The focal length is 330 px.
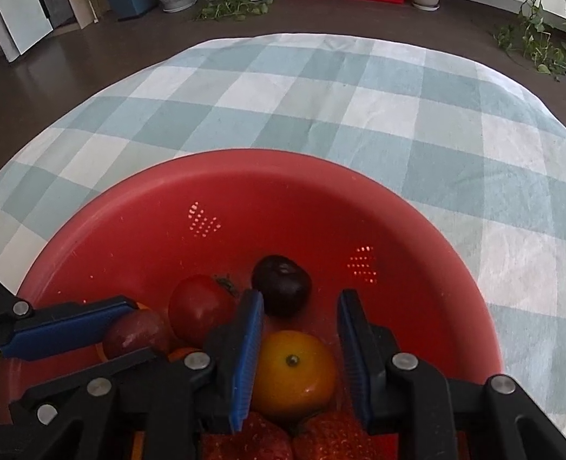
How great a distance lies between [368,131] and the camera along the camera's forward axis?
22.3 centimetres

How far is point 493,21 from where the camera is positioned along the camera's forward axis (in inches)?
50.24

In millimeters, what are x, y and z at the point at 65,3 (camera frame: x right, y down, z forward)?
(-2004, -1992, 1971)

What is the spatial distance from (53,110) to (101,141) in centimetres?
159.8

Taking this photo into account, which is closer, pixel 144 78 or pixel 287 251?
pixel 287 251

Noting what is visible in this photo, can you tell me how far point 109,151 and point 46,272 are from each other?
15.6 centimetres

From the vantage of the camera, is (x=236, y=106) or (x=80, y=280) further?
(x=236, y=106)

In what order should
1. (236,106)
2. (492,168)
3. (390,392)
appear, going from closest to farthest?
(390,392), (492,168), (236,106)

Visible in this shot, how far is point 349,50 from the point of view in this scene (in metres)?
0.288

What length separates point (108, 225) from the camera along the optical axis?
0.142m

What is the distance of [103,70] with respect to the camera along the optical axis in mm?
1454

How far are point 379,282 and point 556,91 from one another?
148.0 cm

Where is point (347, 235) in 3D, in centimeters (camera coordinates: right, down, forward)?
(2.7, 0.2, 13.6)

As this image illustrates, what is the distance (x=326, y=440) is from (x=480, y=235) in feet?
0.461

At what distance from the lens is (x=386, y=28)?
1.260m

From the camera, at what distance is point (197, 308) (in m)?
0.140

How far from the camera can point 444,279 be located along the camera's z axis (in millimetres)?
103
